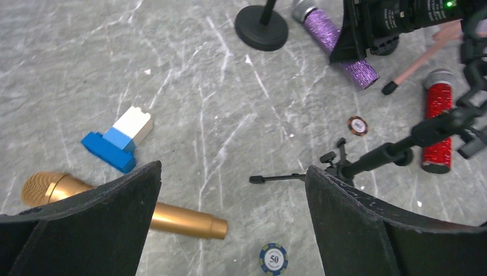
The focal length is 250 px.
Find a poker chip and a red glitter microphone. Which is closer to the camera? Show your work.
Poker chip: pixel (273, 256), depth ≈ 33.1 cm
Red glitter microphone: pixel (440, 80), depth ≈ 49.1 cm
Depths: 33.1 < 49.1
Closer: poker chip
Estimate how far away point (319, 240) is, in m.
0.121
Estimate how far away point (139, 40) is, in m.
0.426
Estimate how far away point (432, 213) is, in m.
0.412
